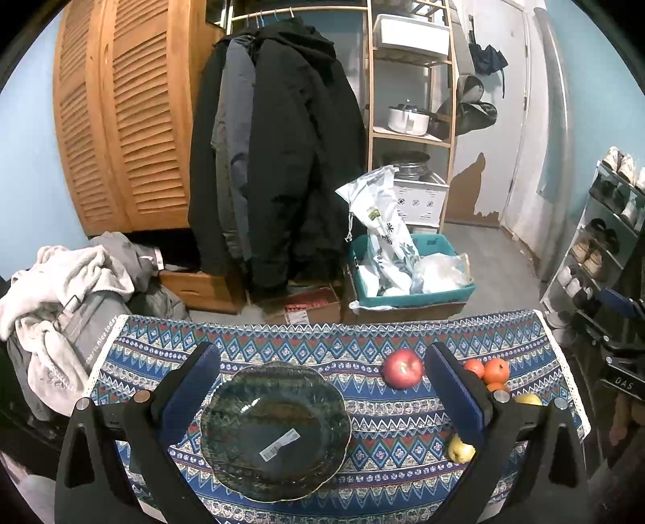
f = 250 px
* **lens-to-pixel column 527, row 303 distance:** 39.6 inches
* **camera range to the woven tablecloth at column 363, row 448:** 12.1 inches
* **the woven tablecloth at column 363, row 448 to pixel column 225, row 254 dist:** 23.6 inches
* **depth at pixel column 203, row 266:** 27.5 inches
